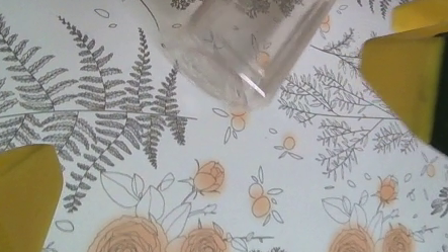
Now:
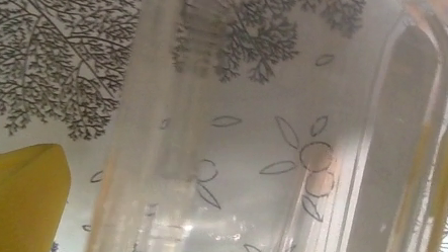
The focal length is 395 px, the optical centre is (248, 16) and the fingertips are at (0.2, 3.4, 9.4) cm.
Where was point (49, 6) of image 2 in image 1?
out of view
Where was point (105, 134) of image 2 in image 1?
[185, 10]
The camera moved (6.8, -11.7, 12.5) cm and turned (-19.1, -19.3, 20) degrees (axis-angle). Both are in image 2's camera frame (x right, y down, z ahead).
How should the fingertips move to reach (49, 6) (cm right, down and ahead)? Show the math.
In image 1: out of view, so can't triangulate
Estimated depth ≈ 10.8 cm
Right of the camera = (x − centre x) × depth ÷ focal length = (49 − 248) × 10.8 ÷ 395 = -5.4 cm
Down from the camera = (y − centre y) × depth ÷ focal length = (6 − 16) × 10.8 ÷ 395 = -0.3 cm
From the fingertips = (right, down, depth) − fingertips = (-5.4, -0.3, 10.8) − (0.2, 3.4, 9.4) = (-5.6, -3.7, 1.4) cm
Between the fingers? no
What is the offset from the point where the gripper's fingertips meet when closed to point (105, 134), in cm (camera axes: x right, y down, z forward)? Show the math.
In image 1: (185, 10)
Lens distortion: small
Without the rotation = (185, 10) rotated by (19.1, 19.3, -20) degrees = (296, -126)
Parallax in y = -126 − 134 = -260 px
Pixels from centre = -126 − 16 = -142 px
Depth = (focal length × move down − pixels from centre × move ahead) ÷ parallax = (395 × (-11.7) − (-142) × 12.5) ÷ (-260) = (-4621.5 − (-1775)) ÷ (-260) = -2846.5 ÷ (-260) = 10.9 cm
Right of the camera = (x − centre x) × depth ÷ focal length = (105 − 248) × 10.9 ÷ 395 = -3.9 cm
Down from the camera = (y − centre y) × depth ÷ focal length = (134 − 16) × 10.9 ÷ 395 = 3.3 cm
From the fingertips = (right, down, depth) − fingertips = (-3.9, 3.3, 10.9) − (0.2, 3.4, 9.4) = (-4.1, -0.1, 1.5) cm
Between the fingers? maybe
